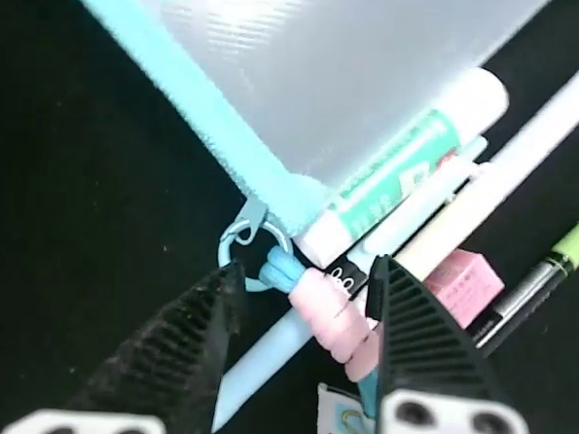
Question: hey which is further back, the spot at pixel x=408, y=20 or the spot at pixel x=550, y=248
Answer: Of the spot at pixel x=408, y=20 and the spot at pixel x=550, y=248, the one with the larger depth is the spot at pixel x=550, y=248.

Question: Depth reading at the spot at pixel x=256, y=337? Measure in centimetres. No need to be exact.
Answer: The camera is separated from the spot at pixel x=256, y=337 by 15 centimeters.

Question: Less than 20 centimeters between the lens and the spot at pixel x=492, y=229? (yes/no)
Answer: Yes.

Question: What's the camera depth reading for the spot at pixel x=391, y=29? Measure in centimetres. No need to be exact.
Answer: The camera sees the spot at pixel x=391, y=29 at a depth of 15 centimeters.

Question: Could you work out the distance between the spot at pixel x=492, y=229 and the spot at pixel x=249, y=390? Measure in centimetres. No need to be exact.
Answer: Between the spot at pixel x=492, y=229 and the spot at pixel x=249, y=390, the distance is 11 centimeters.

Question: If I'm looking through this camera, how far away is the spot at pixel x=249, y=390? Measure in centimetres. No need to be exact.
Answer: The range from the camera to the spot at pixel x=249, y=390 is 14 centimeters.

